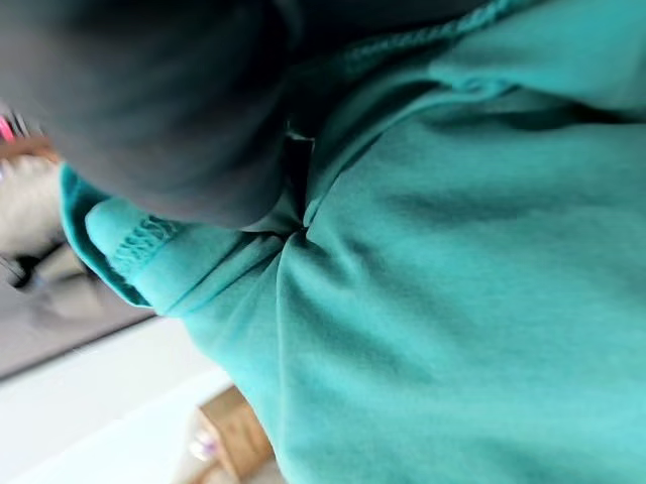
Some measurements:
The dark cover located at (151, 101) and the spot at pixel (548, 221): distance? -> From the dark cover located at (151, 101) to the spot at pixel (548, 221) it is 10.4 centimetres.
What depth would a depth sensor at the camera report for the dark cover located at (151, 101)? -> The distance from the camera to the dark cover located at (151, 101) is 6.4 centimetres.
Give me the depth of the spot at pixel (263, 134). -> Along the camera's viewing axis, the spot at pixel (263, 134) is 8.8 centimetres out.
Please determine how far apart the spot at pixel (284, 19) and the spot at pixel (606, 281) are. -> Between the spot at pixel (284, 19) and the spot at pixel (606, 281), the distance is 10.2 centimetres.
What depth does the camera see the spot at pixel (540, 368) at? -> The camera sees the spot at pixel (540, 368) at a depth of 7.9 centimetres.
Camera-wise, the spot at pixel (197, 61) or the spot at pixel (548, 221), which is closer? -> Between the spot at pixel (197, 61) and the spot at pixel (548, 221), the one closer to the camera is the spot at pixel (197, 61).
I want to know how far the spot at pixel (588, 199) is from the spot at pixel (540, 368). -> As the crow flies, the spot at pixel (588, 199) to the spot at pixel (540, 368) is 4.8 centimetres.
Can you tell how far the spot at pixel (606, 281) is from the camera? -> The range from the camera to the spot at pixel (606, 281) is 7.6 centimetres.
